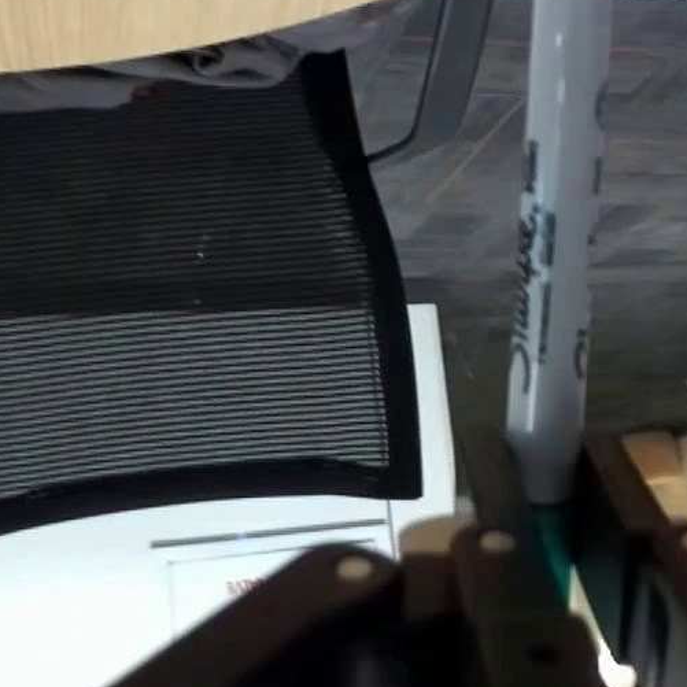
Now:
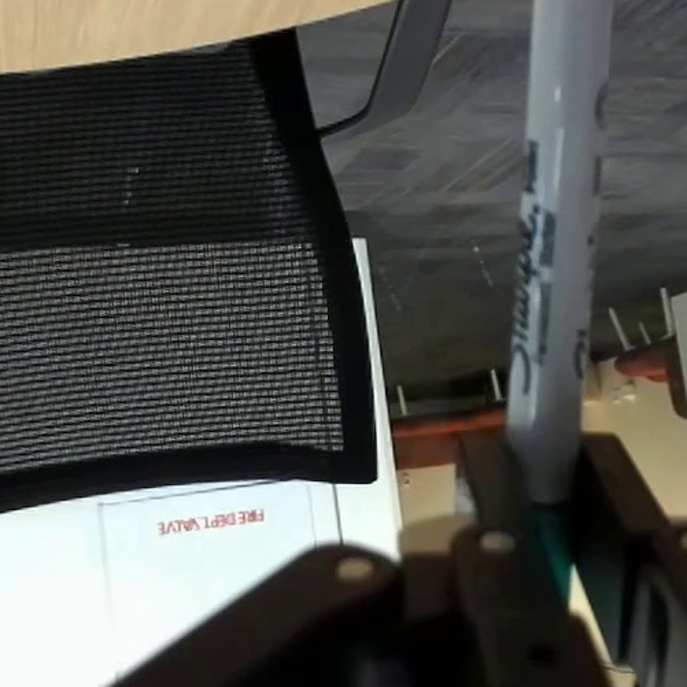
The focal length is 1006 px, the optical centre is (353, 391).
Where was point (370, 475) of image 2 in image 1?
[414, 491]
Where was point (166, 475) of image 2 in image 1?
[216, 488]
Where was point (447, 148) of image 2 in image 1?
[514, 212]
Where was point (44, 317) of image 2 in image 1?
[104, 334]
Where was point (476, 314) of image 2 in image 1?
hidden
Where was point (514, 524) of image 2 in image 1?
on the gripper
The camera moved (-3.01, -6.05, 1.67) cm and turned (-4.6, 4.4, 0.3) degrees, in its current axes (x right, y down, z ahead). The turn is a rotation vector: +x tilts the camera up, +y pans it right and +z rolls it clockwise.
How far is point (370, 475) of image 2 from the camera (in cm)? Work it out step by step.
Same point in image 1: (414, 491)
Lens distortion: small
With the camera's turn undone = (414, 491) rotated by (4.6, -4.4, -0.3) degrees = (337, 410)
Shift in y = 410 − 475 = -65 px
Pixels from centre = 410 − 391 = 19 px
Depth = (focal length × move down − pixels from centre × move ahead) / shift = (1006 × (-6.05) − 19 × 1.67) / (-65) = (-6086.3 − 31.73) / (-65) = -6118.03 / (-65) = 94.1 cm
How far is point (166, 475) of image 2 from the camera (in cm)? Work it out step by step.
Same point in image 1: (216, 488)
Lens distortion: small
With the camera's turn undone = (216, 488) rotated by (4.6, -4.4, -0.3) degrees = (137, 409)
Shift in y = 409 − 475 = -66 px
Pixels from centre = 409 − 391 = 18 px
Depth = (focal length × move down − pixels from centre × move ahead) / shift = (1006 × (-6.05) − 18 × 1.67) / (-66) = (-6086.3 − 30.06) / (-66) = -6116.36 / (-66) = 92.7 cm
